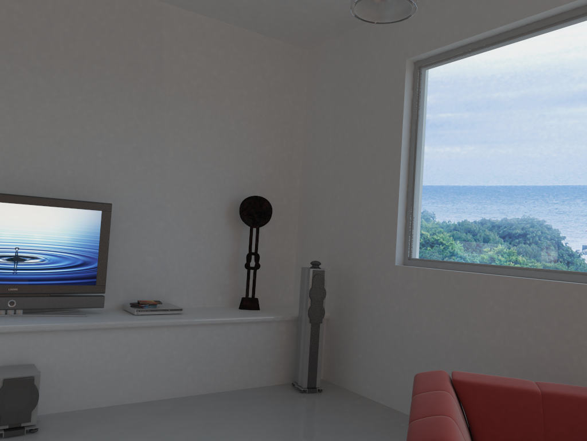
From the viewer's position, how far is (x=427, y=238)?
168 inches

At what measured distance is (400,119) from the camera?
176 inches

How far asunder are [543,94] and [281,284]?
314 centimetres

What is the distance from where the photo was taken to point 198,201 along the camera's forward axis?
496cm

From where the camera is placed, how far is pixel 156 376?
4108 mm

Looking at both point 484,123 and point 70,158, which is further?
point 70,158

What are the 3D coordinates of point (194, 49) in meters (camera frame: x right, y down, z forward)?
(-0.97, -1.66, 4.93)

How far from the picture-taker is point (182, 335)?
423 cm

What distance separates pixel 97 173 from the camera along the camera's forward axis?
174 inches

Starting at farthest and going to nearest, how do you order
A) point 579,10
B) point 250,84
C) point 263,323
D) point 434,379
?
point 250,84 > point 263,323 > point 579,10 > point 434,379

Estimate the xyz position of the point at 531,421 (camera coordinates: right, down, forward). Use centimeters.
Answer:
(107, 90, 229)

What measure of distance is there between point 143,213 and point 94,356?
1.36 metres

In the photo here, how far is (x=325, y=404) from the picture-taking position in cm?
427

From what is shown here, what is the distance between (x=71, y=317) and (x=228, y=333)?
4.22ft

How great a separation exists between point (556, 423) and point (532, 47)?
2.59 m

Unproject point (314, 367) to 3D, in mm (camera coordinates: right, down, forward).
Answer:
(195, 1331, 4600)

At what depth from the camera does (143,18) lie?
465 centimetres

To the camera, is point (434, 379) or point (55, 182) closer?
point (434, 379)

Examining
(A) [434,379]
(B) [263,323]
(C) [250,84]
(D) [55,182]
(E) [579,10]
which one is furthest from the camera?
(C) [250,84]

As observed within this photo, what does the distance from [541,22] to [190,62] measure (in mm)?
3053

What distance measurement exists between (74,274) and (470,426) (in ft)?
10.4

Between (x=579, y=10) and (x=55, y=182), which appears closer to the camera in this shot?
(x=579, y=10)

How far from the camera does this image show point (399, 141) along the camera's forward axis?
14.6 feet
